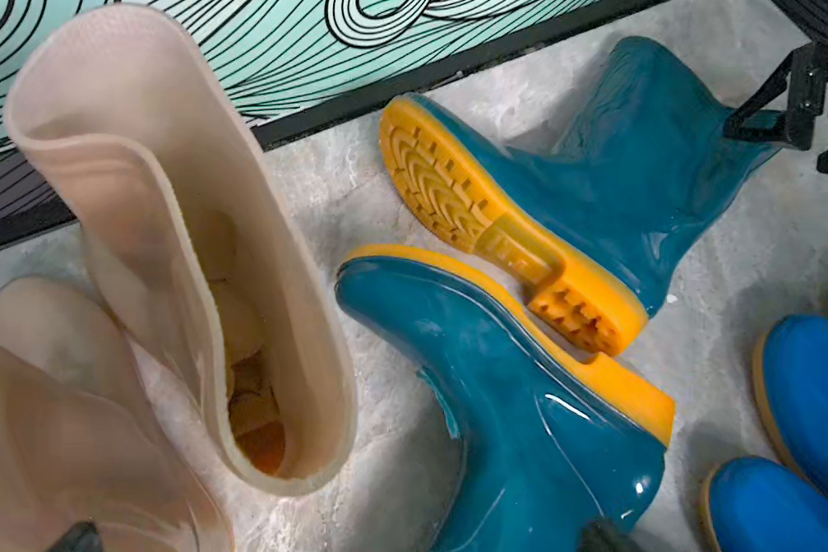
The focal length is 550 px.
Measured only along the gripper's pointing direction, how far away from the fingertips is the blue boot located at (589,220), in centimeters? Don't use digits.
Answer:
Twenty-nine centimetres
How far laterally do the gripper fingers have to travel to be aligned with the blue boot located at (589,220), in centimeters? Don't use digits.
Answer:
Right eighteen centimetres
